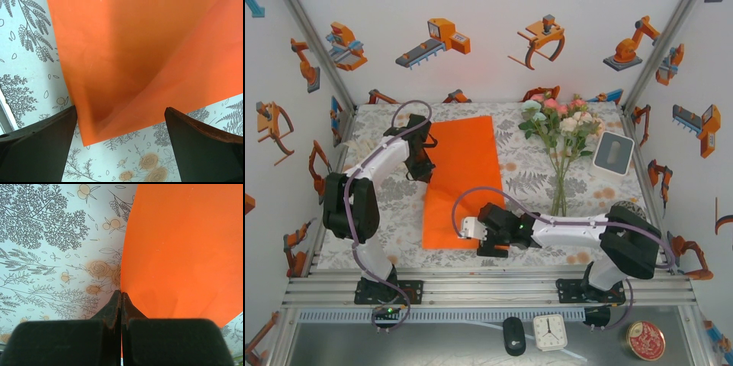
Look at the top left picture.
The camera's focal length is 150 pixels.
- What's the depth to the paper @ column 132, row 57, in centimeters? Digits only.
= 14.9
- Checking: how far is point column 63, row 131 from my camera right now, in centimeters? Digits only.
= 11.6
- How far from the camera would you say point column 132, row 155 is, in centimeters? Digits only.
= 20.1
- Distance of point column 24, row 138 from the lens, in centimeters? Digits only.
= 7.0
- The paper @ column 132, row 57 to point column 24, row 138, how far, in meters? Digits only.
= 0.112
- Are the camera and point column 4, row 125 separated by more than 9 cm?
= yep
